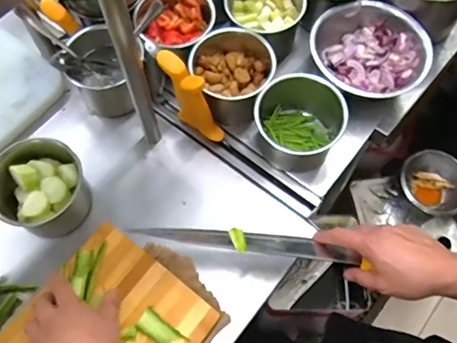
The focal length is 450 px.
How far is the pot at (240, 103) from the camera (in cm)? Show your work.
Opposite edges: (233, 27), (233, 126)
Real size ≈ 15.4 cm
Size in pixels = 126 - 27 = 99 px
Distance = focal length × real size / size in pixels = 450 × 15.4 / 99 = 70.0 cm
